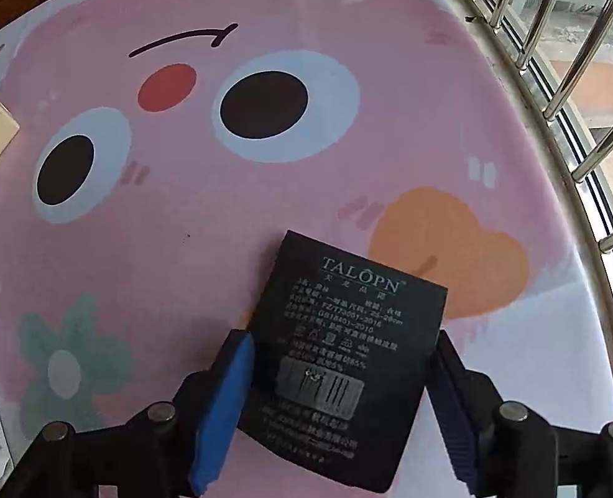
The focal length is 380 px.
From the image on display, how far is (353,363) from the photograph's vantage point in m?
0.104

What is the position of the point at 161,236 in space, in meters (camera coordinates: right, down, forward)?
(-0.059, -0.005, 0.147)

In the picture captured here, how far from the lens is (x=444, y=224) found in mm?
136

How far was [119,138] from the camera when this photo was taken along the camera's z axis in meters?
0.168

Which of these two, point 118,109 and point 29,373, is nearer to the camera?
point 29,373

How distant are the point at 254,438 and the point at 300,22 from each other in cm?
19.8

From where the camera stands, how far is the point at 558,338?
0.381ft

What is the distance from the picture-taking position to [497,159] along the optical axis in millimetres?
143

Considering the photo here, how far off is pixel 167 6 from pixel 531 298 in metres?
0.265

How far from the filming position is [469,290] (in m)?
0.127

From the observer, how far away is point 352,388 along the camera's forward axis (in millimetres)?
102

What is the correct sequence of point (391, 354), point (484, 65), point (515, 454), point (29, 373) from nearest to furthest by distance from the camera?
point (515, 454)
point (391, 354)
point (29, 373)
point (484, 65)

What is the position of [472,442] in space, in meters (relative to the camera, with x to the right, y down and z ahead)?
(0.034, 0.042, 0.068)

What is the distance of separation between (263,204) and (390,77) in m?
0.085

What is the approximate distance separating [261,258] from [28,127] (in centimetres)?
18.2

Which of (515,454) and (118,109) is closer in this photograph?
(515,454)

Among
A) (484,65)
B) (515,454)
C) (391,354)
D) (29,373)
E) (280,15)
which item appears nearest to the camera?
(515,454)

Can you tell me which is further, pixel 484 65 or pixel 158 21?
pixel 158 21

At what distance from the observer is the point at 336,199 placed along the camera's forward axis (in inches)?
5.69

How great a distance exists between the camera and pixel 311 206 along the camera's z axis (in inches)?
5.70

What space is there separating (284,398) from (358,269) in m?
0.045

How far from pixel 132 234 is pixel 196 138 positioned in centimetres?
5.1

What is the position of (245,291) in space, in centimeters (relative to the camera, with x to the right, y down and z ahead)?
(-2.2, 1.5, 13.6)
